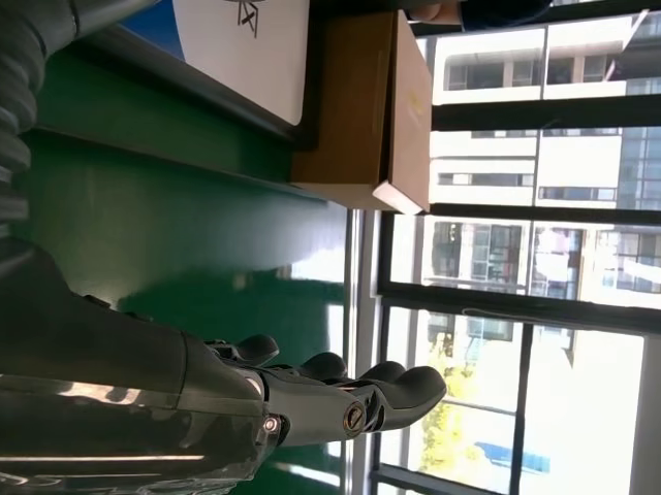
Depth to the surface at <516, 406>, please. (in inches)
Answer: About 108.6 inches
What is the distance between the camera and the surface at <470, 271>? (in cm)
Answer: About 284.7 centimetres
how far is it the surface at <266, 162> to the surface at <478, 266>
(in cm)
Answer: About 254.1 centimetres
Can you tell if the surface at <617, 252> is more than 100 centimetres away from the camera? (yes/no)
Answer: Yes
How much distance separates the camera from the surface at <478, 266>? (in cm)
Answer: About 282.7 centimetres
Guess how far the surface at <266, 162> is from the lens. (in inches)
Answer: About 19.9 inches
